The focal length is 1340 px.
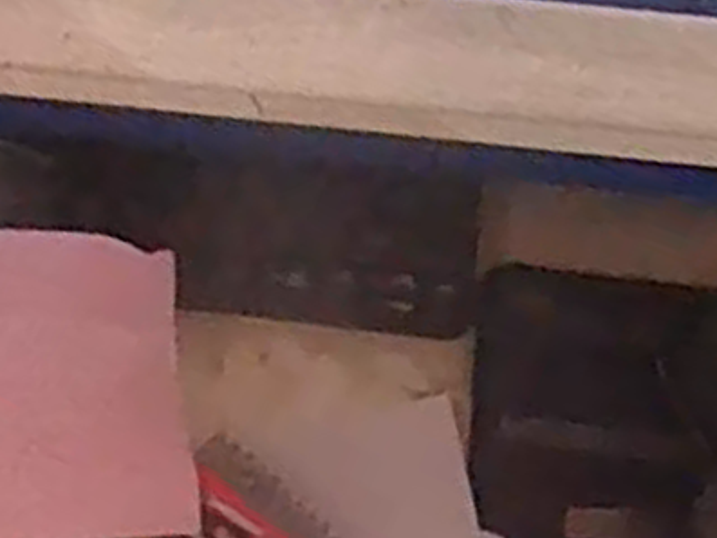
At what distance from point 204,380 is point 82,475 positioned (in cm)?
7.1

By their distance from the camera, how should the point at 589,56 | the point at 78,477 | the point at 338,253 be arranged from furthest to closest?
the point at 338,253
the point at 78,477
the point at 589,56

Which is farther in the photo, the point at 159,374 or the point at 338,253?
the point at 338,253

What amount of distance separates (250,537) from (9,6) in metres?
0.211

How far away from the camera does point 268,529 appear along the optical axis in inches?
18.94

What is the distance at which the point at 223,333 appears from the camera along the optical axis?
532 millimetres

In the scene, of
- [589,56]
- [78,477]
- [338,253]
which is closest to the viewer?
[589,56]

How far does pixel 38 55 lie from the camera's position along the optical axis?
0.379 meters

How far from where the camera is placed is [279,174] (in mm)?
536

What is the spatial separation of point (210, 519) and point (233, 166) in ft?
0.465

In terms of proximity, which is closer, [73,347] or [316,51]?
[316,51]

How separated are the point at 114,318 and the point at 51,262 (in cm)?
3.1

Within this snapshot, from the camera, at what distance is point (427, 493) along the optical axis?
0.505 m

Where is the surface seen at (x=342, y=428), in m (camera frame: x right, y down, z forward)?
(-0.006, 0.061, 0.514)

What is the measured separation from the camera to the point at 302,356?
0.528m

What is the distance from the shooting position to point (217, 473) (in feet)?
1.592

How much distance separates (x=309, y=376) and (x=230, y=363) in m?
0.032

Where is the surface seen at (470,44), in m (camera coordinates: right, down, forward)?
(0.030, -0.061, 0.373)

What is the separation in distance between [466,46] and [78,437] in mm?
203

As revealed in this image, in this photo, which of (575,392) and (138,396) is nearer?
(138,396)

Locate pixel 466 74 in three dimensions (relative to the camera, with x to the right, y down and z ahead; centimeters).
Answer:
(3.0, -5.4, 38.2)

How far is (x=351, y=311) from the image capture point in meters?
0.530

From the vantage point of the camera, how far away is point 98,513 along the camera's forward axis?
468 millimetres
